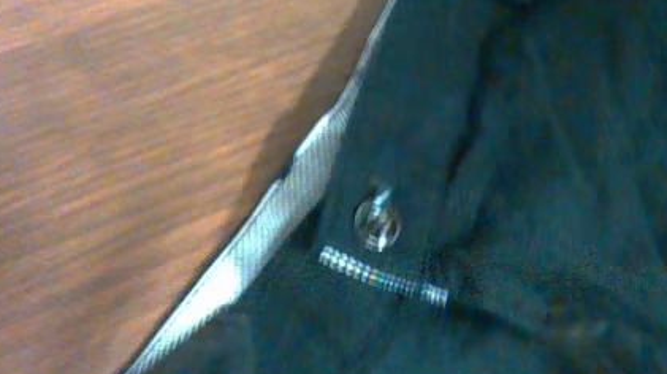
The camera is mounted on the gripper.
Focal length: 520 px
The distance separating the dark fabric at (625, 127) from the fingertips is 153 millimeters.
